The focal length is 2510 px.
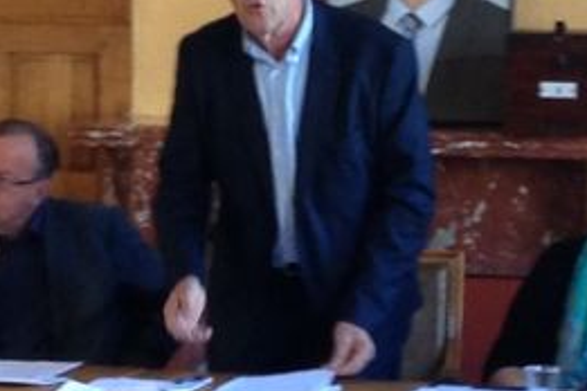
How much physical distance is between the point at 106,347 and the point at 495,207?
5.11 feet

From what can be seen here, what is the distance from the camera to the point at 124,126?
685 centimetres

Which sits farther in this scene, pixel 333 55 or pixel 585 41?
pixel 585 41

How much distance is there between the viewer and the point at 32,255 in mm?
5474

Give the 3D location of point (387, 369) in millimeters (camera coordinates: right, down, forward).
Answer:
(191, 352, 5064)

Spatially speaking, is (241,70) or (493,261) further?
(493,261)

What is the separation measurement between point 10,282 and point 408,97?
40.6 inches

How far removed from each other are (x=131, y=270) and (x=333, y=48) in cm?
82

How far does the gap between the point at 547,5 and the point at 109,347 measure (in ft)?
6.32

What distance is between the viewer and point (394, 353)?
508 cm

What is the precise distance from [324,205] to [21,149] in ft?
2.66

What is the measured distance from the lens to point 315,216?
4.95 metres

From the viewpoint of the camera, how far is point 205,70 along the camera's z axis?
508 centimetres

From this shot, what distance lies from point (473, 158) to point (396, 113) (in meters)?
1.64

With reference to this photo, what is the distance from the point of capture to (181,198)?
16.8 feet

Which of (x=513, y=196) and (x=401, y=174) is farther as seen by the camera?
(x=513, y=196)

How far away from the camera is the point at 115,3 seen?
7.10 meters

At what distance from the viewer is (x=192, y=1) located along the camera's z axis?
7085 millimetres

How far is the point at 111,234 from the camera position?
554cm

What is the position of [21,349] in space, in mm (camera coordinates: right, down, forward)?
(-595, 337, 5462)

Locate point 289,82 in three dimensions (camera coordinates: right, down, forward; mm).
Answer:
(-9, -227, 5022)
